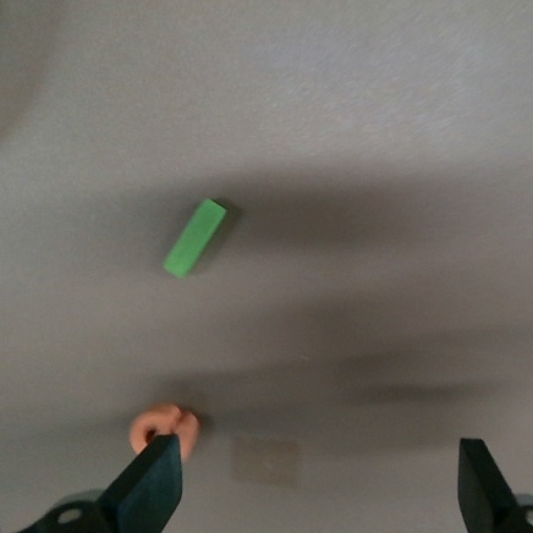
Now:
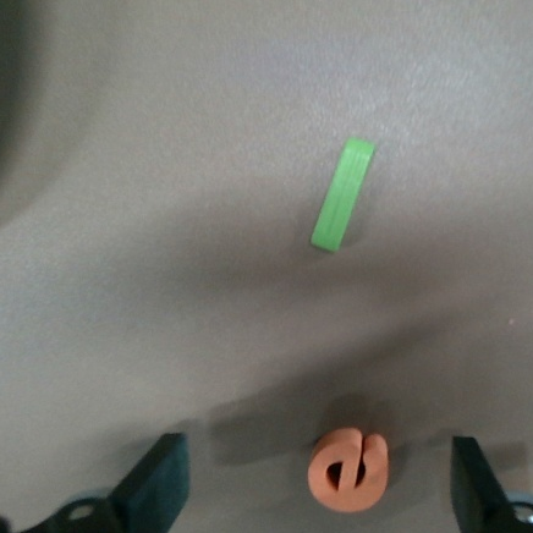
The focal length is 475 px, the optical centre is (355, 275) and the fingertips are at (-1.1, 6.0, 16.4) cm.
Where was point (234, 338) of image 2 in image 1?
[95, 318]
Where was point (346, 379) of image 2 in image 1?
[176, 369]
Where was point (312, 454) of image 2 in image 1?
[139, 420]
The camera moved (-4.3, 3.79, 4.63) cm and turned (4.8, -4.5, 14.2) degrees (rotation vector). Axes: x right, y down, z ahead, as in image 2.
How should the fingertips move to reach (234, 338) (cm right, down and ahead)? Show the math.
Match in image 1: (95, 318)
Lens distortion: small
Corrected for the turn = (95, 318) rotated by (-4.8, 4.5, -14.2) degrees = (160, 413)
Parallax in y = 413 - 338 = 75 px
Pixels from centre = 413 - 275 = 138 px
Depth = (focal length * move down - pixels from centre * move ahead) / parallax = (475 * 3.79 - 138 * 4.63) / 75 = (1800.25 - 638.94) / 75 = 1161.31 / 75 = 15.5 cm
Right of the camera = (x - centre x) * depth / focal length = (234 - 355) * 15.5 / 475 = -3.9 cm
Down from the camera = (y - centre y) * depth / focal length = (338 - 275) * 15.5 / 475 = 2.1 cm
Offset = (right, down, depth) - fingertips = (-3.9, 2.1, 15.5) - (-1.1, 6.0, 16.4) = (-2.8, -3.9, -0.9) cm
Is that point where the fingertips would close? no
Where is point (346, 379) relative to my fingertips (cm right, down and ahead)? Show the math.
Match in image 1: (176, 369)
Lens distortion: small
Corrected for the turn = (176, 369) rotated by (-4.8, 4.5, -14.2) degrees = (247, 445)
Parallax in x = 247 - 346 = -99 px
Pixels from centre = 247 - 355 = -108 px
Depth = (focal length * move right - pixels from centre * move ahead) / parallax = (475 * (-4.3) - (-108) * 4.63) / (-99) = (-2042.5 - (-500.04)) / (-99) = -1542.46 / (-99) = 15.6 cm
Right of the camera = (x - centre x) * depth / focal length = (346 - 355) * 15.6 / 475 = -0.3 cm
Down from the camera = (y - centre y) * depth / focal length = (379 - 275) * 15.6 / 475 = 3.4 cm
Offset = (right, down, depth) - fingertips = (-0.3, 3.4, 15.6) - (-1.1, 6.0, 16.4) = (0.8, -2.6, -0.8) cm
Is that point where the fingertips would close? no
